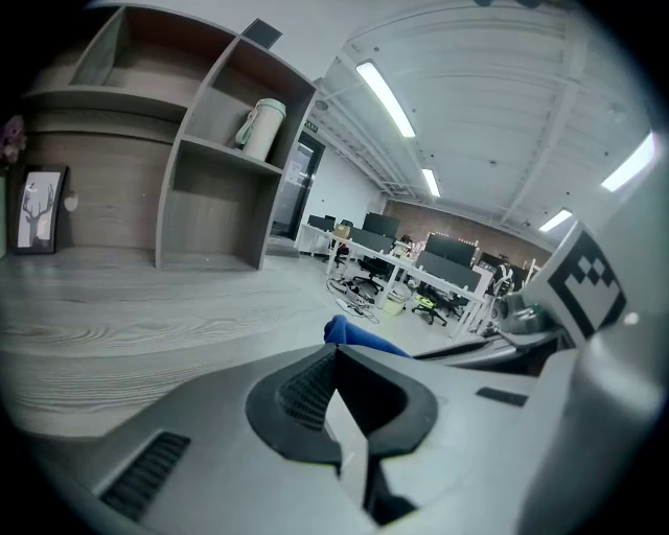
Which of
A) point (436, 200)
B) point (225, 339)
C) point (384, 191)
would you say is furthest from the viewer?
point (384, 191)

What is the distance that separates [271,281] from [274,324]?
16.7cm

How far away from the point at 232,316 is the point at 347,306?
1.840m

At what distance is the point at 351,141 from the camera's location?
9.545 ft

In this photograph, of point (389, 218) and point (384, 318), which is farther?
point (389, 218)

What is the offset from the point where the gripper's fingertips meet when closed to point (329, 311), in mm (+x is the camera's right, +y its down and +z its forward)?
(-15, 45, 229)

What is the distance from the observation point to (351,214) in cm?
448.3

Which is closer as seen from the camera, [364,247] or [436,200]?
[364,247]

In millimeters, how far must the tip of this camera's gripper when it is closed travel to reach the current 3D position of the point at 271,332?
157

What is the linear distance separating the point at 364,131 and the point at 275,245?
279.7 centimetres

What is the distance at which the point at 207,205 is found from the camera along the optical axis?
35.8cm

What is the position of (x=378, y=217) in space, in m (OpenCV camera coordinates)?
(0.746, -0.801, 2.438)

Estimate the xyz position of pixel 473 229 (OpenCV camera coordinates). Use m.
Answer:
(3.919, -1.060, 3.502)

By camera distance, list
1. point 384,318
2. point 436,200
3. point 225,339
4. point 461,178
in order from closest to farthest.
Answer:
point 225,339 < point 384,318 < point 461,178 < point 436,200

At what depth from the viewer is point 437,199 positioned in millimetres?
3948

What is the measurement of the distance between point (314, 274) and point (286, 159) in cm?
253.5

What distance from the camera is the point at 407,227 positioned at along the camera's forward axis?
474.7 centimetres

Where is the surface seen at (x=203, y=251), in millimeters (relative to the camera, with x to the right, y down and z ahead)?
(-386, -47, 393)

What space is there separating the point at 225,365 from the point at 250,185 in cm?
47.6

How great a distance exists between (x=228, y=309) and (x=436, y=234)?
7.478ft

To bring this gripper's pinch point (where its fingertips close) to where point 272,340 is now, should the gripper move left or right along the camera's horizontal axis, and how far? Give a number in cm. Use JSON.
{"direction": "left", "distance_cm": 9.5}

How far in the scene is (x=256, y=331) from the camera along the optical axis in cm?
21.2

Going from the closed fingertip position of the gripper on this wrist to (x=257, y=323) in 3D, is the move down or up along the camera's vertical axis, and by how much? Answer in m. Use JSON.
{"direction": "down", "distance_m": 0.036}

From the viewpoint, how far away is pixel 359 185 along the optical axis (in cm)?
421.1

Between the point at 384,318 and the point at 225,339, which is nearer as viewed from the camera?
the point at 225,339

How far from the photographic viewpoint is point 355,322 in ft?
5.693

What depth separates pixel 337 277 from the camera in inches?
120.60
